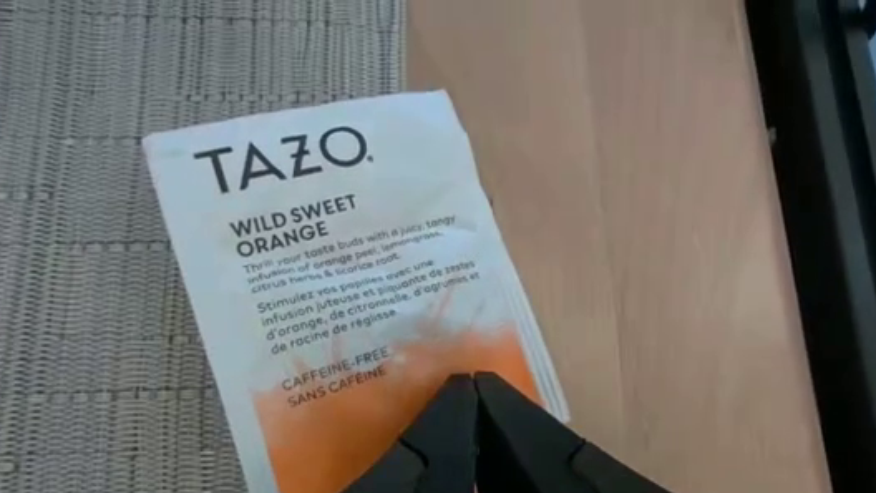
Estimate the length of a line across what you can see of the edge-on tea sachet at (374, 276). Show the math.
Actual span: about 6.4 cm
Opposite edges: (199, 331), (500, 237)
Span in the image = sqrt((500 - 199)^2 + (331 - 237)^2) = 315 px
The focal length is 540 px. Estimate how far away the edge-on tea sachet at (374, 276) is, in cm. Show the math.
Distance from the camera = focal length * actual span / span in the image = 540 * 6.4 / 315 = 11.0 cm
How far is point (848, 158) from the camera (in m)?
0.12
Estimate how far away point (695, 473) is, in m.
0.11
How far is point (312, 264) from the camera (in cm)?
10.7
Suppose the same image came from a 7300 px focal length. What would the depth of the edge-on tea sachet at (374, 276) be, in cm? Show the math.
Distance from the camera = focal length * actual span / span in the image = 7300 * 6.4 / 315 = 148.3 cm
